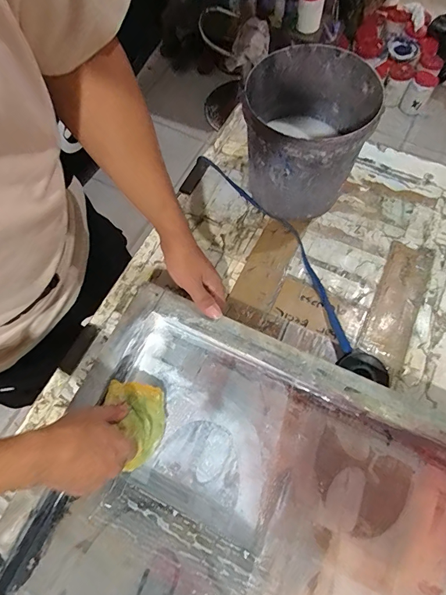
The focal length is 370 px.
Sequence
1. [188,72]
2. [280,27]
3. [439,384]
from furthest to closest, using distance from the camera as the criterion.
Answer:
[188,72] > [280,27] > [439,384]

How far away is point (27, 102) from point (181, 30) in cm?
192.3

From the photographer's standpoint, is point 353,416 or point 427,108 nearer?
point 353,416

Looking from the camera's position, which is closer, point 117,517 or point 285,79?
point 117,517

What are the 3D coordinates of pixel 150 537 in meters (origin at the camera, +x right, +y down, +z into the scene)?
(-0.091, 0.299, 0.465)

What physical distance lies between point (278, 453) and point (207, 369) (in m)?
0.147

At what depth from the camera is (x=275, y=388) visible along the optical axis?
0.520 metres

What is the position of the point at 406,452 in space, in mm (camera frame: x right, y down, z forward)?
(238, 201, 486)

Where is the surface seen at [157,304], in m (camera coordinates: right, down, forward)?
(-0.094, 0.010, 0.533)

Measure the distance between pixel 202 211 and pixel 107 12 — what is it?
1.184ft

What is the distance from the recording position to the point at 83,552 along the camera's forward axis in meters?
0.467

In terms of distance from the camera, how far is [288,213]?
0.634 metres

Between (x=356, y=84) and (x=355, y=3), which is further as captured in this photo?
(x=355, y=3)

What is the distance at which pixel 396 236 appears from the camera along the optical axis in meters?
0.631

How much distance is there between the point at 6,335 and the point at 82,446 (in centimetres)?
17.7

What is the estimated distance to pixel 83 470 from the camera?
1.275ft

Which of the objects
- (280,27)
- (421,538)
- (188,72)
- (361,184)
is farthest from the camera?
(188,72)

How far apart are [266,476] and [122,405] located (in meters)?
0.207

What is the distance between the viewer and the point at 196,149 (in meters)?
1.762

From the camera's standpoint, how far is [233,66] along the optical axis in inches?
55.02

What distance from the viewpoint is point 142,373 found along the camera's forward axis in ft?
1.759

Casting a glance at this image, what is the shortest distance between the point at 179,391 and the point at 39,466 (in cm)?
20.7

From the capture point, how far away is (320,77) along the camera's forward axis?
1.853 feet
